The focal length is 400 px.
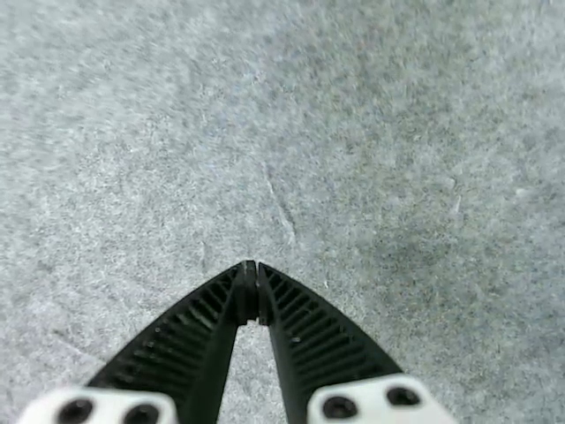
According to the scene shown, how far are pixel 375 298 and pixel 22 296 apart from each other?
186 millimetres

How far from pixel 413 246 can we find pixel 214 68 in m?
0.130

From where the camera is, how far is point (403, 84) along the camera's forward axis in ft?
0.613

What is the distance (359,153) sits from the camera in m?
0.193

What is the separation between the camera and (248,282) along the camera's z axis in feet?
0.411

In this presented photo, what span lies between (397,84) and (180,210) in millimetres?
121

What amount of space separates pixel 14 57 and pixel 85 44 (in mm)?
37

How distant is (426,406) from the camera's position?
7.2 centimetres

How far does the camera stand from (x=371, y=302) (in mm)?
204

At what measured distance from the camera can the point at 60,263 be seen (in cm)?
21.1

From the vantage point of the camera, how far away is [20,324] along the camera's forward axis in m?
0.217

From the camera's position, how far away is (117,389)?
0.256ft

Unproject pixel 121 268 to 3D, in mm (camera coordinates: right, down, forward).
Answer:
(-78, 32, 209)

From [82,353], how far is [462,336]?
7.85 inches

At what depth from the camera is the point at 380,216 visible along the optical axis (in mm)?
197

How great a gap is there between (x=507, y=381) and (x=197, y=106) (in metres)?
0.209

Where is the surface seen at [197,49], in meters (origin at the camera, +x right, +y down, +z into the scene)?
(-0.035, -0.075, 0.190)

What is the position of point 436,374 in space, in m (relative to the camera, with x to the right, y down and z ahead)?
(0.085, 0.086, 0.208)
